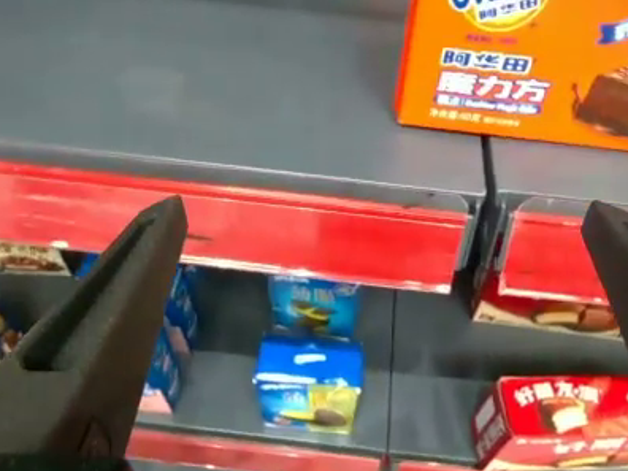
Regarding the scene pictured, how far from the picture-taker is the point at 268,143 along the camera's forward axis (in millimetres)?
244

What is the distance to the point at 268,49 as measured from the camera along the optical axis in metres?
0.29

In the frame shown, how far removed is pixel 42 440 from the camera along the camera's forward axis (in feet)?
0.22

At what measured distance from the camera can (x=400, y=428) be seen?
1.832ft

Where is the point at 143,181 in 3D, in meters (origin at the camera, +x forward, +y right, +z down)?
(0.233, -0.074, -0.024)

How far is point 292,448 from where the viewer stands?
554 mm

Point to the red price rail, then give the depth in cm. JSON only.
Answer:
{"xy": [306, 224], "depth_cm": 23.2}

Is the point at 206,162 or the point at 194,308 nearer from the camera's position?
the point at 206,162

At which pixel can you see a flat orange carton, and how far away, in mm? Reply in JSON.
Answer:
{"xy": [608, 42], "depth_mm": 201}

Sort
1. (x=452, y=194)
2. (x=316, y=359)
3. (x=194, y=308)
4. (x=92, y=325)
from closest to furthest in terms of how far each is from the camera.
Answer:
(x=92, y=325) → (x=452, y=194) → (x=316, y=359) → (x=194, y=308)

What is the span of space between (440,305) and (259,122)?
1.486ft

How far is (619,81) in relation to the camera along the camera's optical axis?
21.2 cm

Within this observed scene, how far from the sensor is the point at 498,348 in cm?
60.9

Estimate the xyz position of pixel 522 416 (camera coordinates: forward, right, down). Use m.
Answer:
(0.465, 0.190, 0.165)

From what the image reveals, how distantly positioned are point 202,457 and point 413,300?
29.9 cm

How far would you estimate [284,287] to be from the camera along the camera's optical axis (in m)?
0.56

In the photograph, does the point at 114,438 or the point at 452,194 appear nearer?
the point at 114,438

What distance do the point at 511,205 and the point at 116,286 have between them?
17.9cm

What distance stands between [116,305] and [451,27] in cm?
17.6
